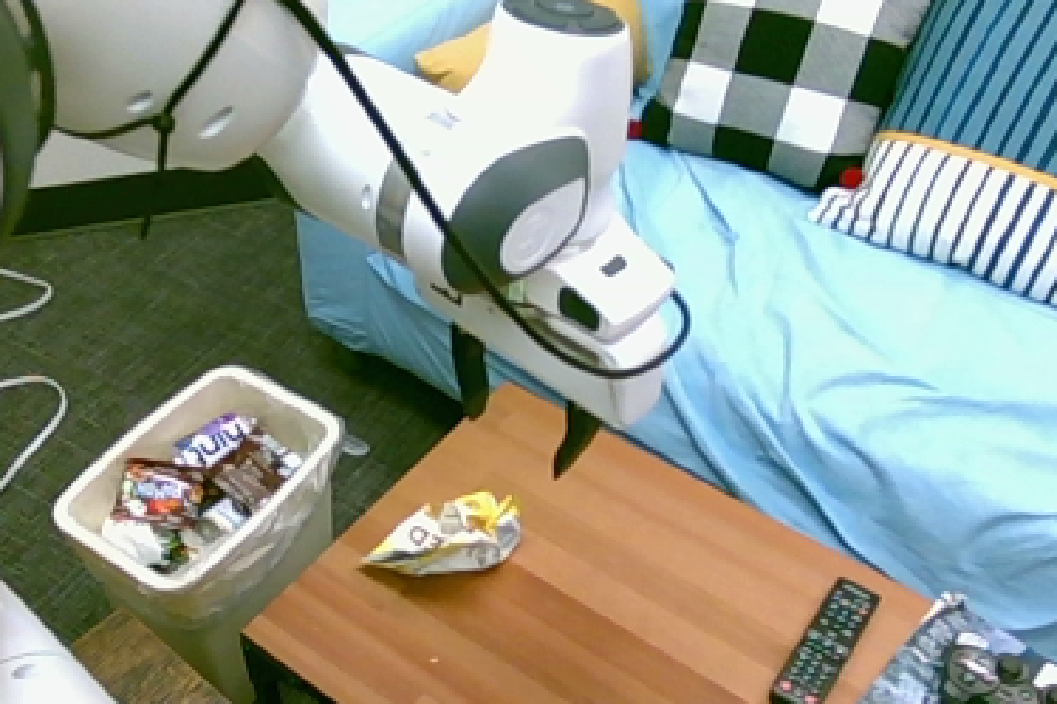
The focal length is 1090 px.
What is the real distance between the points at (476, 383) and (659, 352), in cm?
17.5
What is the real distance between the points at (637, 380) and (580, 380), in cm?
4.5
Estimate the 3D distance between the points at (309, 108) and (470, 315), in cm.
22.9
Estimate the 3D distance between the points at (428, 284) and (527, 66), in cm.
24.7
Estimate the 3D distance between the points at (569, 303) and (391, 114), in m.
0.167
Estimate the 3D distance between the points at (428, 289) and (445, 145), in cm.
24.6
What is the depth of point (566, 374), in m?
0.732
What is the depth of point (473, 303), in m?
0.769
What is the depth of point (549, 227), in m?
0.590
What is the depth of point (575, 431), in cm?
77.1
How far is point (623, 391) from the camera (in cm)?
69.3
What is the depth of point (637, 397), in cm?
70.2
